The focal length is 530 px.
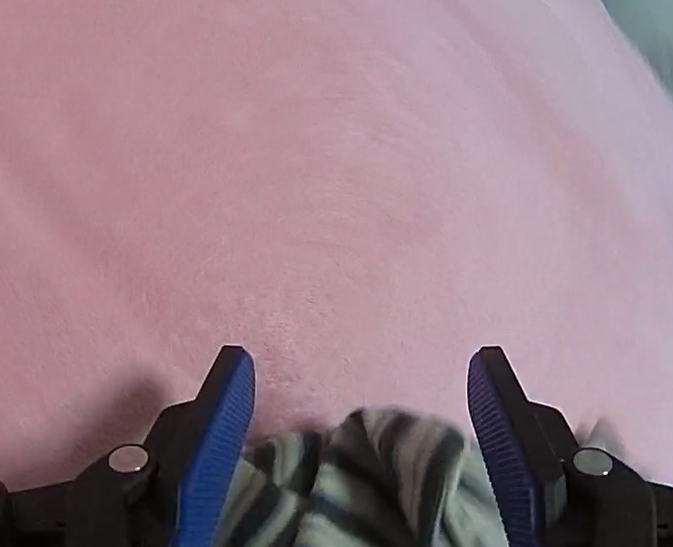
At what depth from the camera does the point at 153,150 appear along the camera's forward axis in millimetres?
131

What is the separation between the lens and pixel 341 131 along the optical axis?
17.5 centimetres

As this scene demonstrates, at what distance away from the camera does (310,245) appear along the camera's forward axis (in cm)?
15.0

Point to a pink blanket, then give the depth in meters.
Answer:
[103,74], 0.126 meters

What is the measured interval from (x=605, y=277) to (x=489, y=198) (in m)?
0.105

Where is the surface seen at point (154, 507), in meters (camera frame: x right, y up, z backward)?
(-0.028, -0.036, -0.072)

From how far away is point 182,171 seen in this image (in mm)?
135

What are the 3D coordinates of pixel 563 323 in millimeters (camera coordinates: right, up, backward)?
(100, -23, -218)

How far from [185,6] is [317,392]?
0.127 m

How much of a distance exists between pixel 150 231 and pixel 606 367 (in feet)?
0.700

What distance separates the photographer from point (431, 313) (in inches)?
6.59

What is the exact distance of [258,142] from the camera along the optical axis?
152 millimetres

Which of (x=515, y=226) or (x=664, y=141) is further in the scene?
(x=664, y=141)

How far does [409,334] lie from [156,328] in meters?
0.075

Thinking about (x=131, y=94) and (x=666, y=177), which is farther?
(x=666, y=177)

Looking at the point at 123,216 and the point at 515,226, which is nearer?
the point at 123,216

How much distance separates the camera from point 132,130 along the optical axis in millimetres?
129

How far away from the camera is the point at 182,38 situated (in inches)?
5.77
